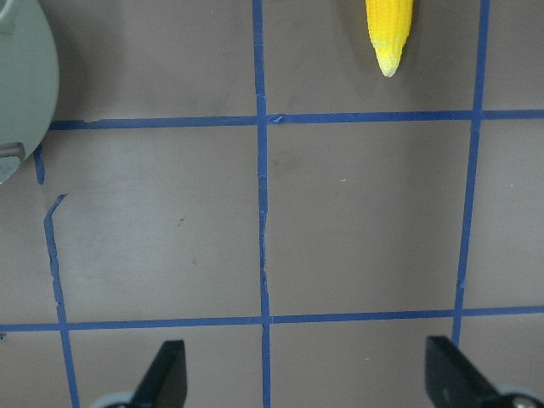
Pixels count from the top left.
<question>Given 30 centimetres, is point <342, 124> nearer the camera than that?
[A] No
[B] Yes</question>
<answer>[A]</answer>
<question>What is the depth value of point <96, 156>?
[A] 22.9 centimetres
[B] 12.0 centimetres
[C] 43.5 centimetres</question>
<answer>[C]</answer>
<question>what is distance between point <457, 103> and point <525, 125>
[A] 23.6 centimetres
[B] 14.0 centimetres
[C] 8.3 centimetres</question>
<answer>[C]</answer>
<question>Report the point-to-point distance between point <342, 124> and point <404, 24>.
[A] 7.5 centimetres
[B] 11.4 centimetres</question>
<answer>[B]</answer>
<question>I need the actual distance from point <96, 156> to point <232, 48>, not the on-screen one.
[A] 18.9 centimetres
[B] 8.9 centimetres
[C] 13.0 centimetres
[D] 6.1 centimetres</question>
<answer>[A]</answer>
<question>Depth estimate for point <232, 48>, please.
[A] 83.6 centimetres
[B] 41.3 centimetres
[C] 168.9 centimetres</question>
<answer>[B]</answer>
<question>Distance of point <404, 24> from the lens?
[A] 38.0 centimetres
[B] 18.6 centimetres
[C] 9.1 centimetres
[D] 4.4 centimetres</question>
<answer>[A]</answer>
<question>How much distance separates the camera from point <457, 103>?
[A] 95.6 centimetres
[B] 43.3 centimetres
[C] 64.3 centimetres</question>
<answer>[B]</answer>
